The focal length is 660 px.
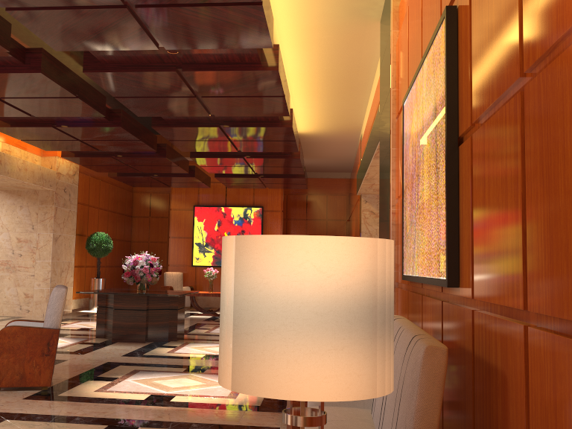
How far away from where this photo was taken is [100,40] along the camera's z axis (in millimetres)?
6080

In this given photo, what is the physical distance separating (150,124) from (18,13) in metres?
8.55

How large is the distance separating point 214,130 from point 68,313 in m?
7.22

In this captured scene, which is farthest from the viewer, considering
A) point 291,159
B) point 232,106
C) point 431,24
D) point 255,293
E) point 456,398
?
point 291,159

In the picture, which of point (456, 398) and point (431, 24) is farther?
point (431, 24)

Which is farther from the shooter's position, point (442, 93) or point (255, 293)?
point (442, 93)

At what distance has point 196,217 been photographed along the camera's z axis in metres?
18.7

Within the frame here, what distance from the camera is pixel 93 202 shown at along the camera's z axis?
1750cm

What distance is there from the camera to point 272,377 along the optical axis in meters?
1.13

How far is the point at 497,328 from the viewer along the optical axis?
8.53 ft

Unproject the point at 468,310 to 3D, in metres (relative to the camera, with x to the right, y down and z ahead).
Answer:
(0.85, 0.44, 3.13)

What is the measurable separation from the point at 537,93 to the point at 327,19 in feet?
20.1

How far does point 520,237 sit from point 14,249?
13.6 meters

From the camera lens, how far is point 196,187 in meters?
17.8

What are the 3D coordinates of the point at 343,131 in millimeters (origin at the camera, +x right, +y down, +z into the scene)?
(1259, -1820, 14512)

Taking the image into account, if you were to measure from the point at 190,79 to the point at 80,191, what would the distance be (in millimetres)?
10159

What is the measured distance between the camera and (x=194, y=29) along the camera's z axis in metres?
5.78

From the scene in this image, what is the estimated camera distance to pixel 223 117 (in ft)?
31.8

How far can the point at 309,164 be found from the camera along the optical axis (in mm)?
19244

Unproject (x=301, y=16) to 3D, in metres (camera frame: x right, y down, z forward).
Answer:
(0.18, -2.36, 7.82)

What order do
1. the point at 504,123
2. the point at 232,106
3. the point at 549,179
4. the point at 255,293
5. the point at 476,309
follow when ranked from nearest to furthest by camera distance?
the point at 255,293 < the point at 549,179 < the point at 504,123 < the point at 476,309 < the point at 232,106

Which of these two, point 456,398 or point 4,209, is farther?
point 4,209

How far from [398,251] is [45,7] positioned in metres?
3.78
